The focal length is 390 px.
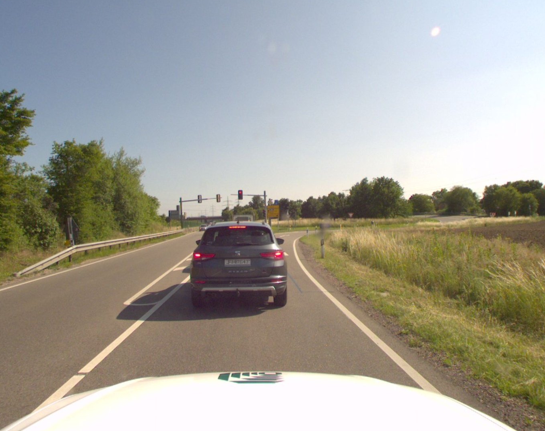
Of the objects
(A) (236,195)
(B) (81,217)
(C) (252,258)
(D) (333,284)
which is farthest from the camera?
(A) (236,195)

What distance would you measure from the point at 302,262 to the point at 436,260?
227 inches

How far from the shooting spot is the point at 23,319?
20.3ft

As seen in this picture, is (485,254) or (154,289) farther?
(485,254)

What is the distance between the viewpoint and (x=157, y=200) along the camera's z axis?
57.4 meters

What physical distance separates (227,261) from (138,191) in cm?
3524

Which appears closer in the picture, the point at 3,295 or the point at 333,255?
the point at 3,295

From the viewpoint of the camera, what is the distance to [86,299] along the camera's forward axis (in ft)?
26.3

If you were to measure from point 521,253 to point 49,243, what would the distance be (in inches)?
772

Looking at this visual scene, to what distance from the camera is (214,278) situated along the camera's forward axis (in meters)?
6.70

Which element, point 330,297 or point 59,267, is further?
point 59,267

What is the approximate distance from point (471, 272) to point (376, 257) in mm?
6009

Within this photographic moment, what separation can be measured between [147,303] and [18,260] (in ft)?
38.9

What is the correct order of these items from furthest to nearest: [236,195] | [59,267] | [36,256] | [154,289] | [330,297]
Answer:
[236,195] > [36,256] > [59,267] > [154,289] > [330,297]

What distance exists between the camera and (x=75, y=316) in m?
6.43

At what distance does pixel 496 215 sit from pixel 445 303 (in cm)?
8366

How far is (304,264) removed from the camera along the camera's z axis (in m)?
14.6

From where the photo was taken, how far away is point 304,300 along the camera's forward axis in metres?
7.63

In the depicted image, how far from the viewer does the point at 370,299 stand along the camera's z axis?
796 cm

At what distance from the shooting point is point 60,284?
391 inches

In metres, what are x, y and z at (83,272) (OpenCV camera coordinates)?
(-6.47, 1.90, 12.81)

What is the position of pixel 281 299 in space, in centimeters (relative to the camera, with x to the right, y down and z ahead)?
(13, 149, 704)

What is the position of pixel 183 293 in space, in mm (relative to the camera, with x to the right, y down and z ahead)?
(-2047, 1731, 8609)
